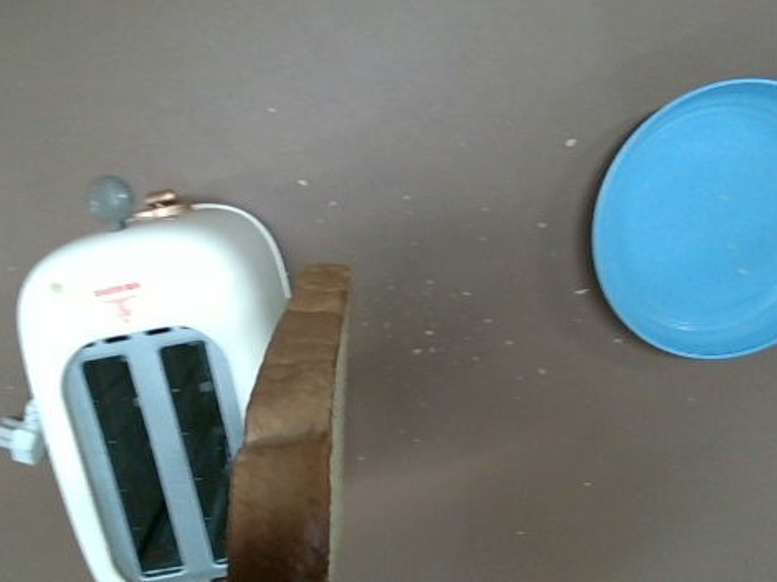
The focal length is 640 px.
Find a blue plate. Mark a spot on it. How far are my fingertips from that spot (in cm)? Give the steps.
Where the fingertips would meet: at (282, 566), depth ~ 16.4 cm
Blue plate: at (719, 222), depth ~ 47.2 cm
Ahead = object depth - fingertip depth = 47.2 - 16.4 = 30.8 cm
Right of the fingertips ~ 30.5 cm
Down from the fingertips ~ -13.8 cm
Total distance = sqrt(ahead**2 + right**2 + down**2) = sqrt(30.8**2 + 30.5**2 + (-13.8)**2) = 45.5 cm
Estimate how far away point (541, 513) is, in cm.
52.9
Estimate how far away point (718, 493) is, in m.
0.53
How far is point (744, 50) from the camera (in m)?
0.45
